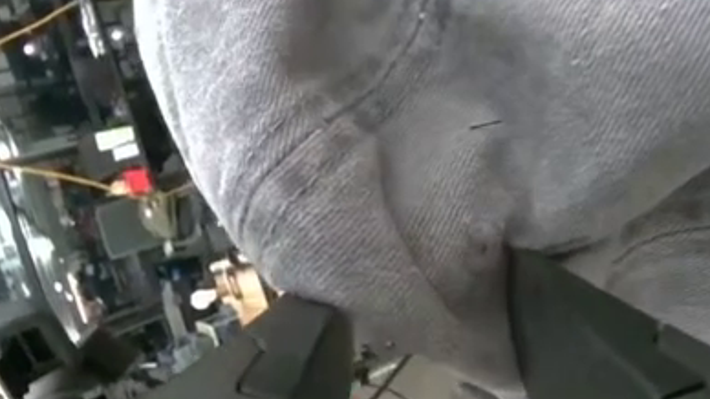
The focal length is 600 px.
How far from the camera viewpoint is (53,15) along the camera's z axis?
4202mm

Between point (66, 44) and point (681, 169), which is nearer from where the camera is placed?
point (681, 169)

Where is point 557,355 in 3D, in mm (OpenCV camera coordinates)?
(29, 22, 84)

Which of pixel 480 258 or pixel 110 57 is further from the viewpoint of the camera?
pixel 110 57

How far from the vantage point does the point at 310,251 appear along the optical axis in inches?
3.81

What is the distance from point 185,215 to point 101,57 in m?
1.22

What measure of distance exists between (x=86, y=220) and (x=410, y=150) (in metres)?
4.58

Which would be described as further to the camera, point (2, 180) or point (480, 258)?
point (2, 180)

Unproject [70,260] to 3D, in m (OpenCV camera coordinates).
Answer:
(-1.973, 0.424, 4.261)

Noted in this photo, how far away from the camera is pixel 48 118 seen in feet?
13.74

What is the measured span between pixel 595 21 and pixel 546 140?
21mm

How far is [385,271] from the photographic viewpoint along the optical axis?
98mm

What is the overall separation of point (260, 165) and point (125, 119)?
435.1cm

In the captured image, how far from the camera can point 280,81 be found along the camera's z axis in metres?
0.10

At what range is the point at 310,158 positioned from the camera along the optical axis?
0.323 ft

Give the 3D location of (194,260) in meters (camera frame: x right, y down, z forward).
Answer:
(-1.058, 0.405, 4.048)

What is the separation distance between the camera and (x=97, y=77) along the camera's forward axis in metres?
4.13

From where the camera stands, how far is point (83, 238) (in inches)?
168.35

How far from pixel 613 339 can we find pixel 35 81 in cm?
471.7

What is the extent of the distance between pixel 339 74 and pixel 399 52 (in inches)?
0.45

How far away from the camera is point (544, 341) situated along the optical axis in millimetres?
88
